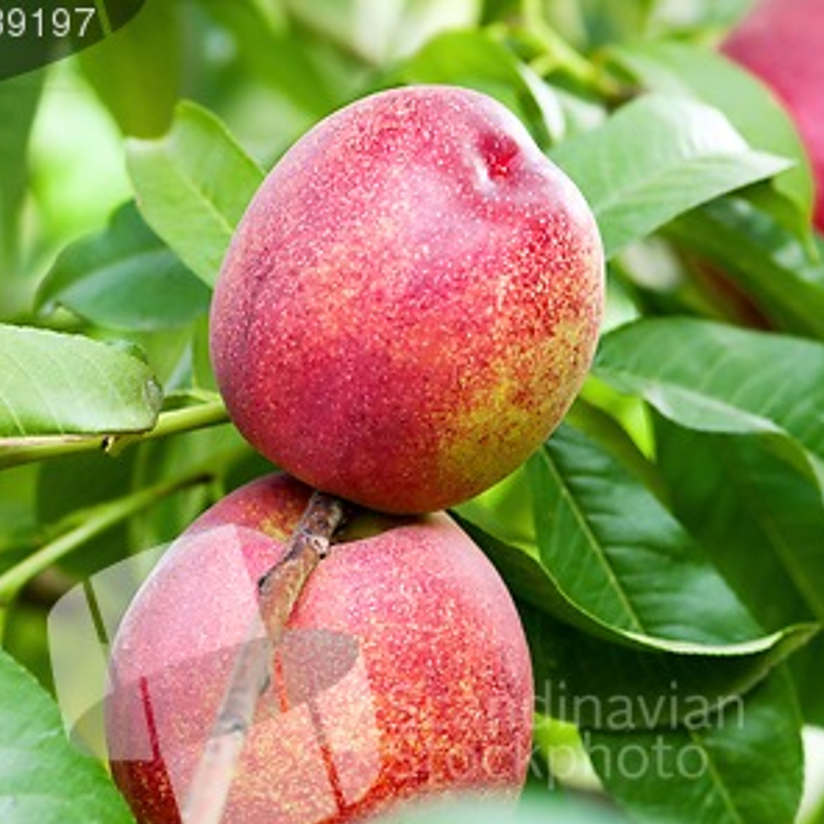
The camera sees the point at (727,407) at a depth of 0.642 meters.
The camera sees the ripe peach at (335,691) at a depth of 0.512 meters.
A straight line from the green stem at (76,538) to the thin brown branch at (249,694) would be 0.142 meters long.
From the viewpoint of this photo, the thin brown branch at (249,694) is 0.482 meters away.
Relative to the camera, the red peach at (407,299) sits at a depth of 0.518 meters.
Comparing the point at (457,677) and the green stem at (76,538), the smaller distance from the camera belongs to the point at (457,677).
The segment joining the red peach at (407,299) and the ripe peach at (335,691) has a length of 0.063 meters.
